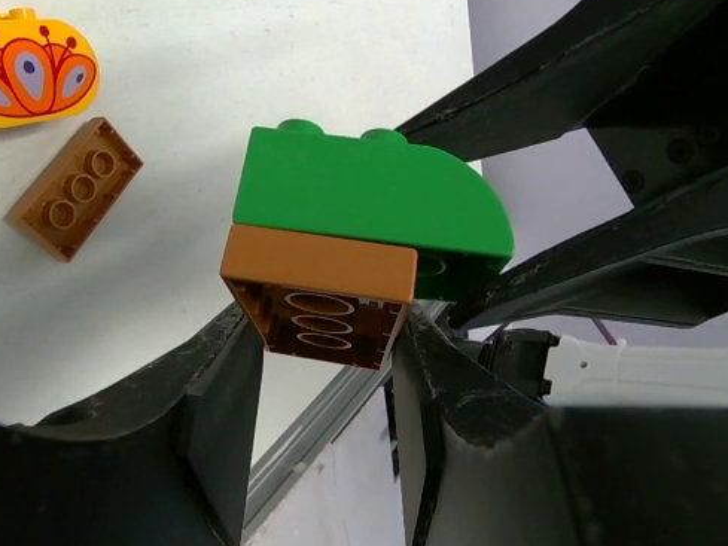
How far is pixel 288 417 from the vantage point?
17.46 inches

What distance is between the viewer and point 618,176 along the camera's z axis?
162mm

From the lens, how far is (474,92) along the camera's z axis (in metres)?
0.117

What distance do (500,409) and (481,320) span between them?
0.041m

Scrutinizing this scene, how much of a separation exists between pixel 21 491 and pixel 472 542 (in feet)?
0.139

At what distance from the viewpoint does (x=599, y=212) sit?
0.775m

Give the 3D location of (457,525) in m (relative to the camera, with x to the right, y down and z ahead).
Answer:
(0.009, 0.025, 0.059)

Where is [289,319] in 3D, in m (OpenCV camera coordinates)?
(-0.017, 0.010, 0.132)

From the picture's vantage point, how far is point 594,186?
76.0 cm

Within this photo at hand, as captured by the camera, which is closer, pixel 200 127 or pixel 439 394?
pixel 439 394

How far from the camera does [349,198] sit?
0.322 ft

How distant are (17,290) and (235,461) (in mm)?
196

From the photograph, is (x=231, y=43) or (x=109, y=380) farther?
(x=231, y=43)

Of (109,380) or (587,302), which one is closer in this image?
(587,302)

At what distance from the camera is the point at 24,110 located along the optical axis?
217 mm

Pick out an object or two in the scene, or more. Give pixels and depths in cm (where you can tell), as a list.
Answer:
- green round-topped plastic brick [364,194]: 9.8 cm
- brown rectangular plastic brick [319,295]

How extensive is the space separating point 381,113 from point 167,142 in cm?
25.0

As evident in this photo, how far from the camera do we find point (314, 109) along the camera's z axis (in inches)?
17.02
